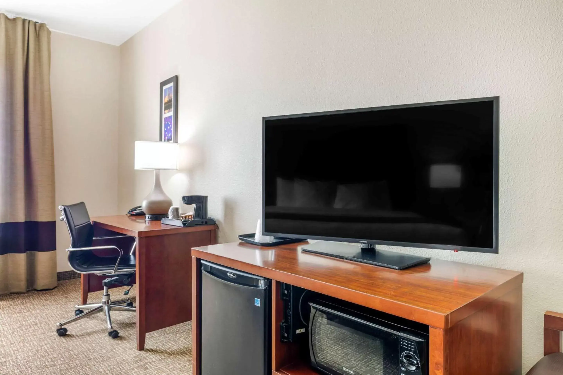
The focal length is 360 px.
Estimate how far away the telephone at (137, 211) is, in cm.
314.6
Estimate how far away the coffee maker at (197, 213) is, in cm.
258.8
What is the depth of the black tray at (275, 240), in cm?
185.0
